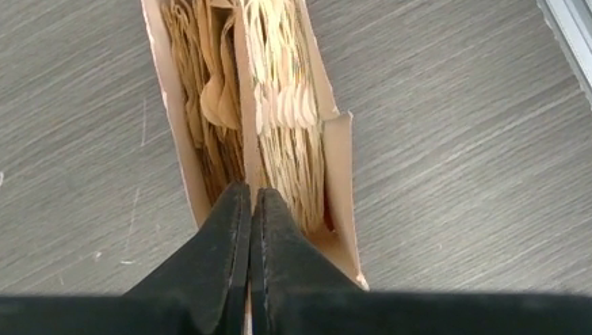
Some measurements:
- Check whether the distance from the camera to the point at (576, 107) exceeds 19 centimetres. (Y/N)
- Y
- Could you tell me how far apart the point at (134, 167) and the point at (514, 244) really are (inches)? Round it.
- Approx. 9 inches
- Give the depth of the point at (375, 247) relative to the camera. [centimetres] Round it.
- Approx. 34 centimetres
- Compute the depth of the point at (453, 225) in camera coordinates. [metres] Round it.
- Approx. 0.34 metres
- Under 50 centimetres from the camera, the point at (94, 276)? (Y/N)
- Y
